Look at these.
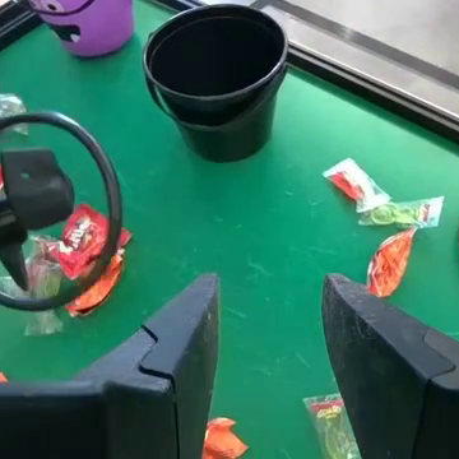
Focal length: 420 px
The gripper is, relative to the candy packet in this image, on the left.
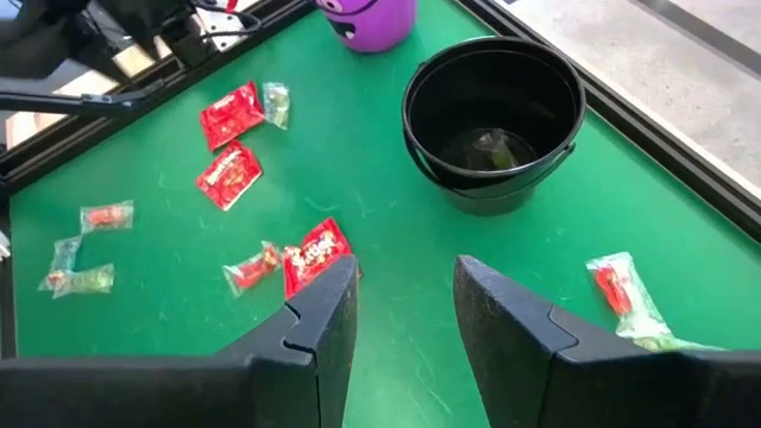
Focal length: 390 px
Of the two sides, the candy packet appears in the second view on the left.
